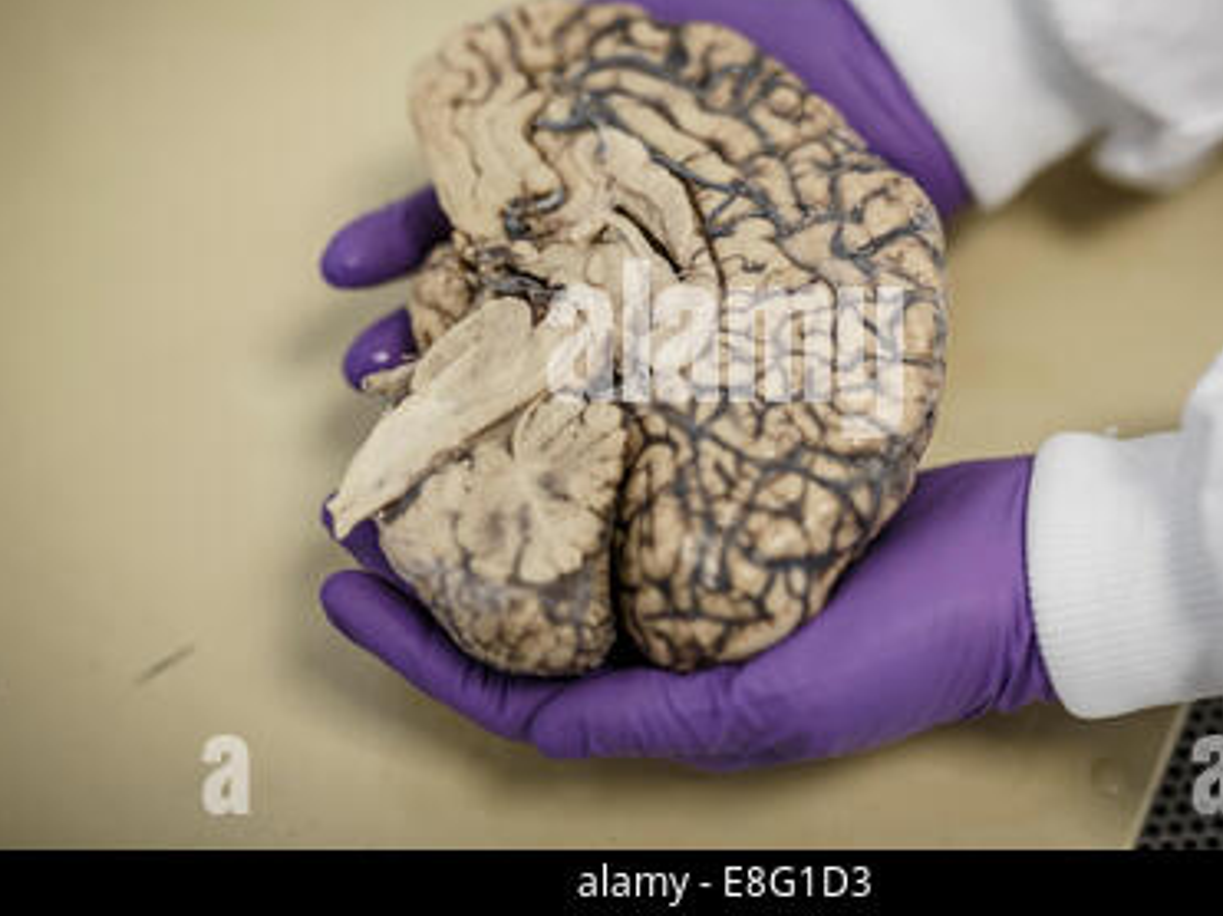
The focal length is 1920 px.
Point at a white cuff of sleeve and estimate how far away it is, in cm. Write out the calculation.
Position in the image: (1122, 574)
Endpoints: (1096, 436), (1148, 706)
Apparent size = √((1148 − 1096)² + (706 − 436)²) = 275 px
Real size ≈ 7.3 cm
Depth = focal length × real size / apparent size = 1920 × 7.3 / 275 = 51.0 cm
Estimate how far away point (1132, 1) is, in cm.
58.2
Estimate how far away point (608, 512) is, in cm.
49.7
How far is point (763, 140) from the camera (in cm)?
54.6
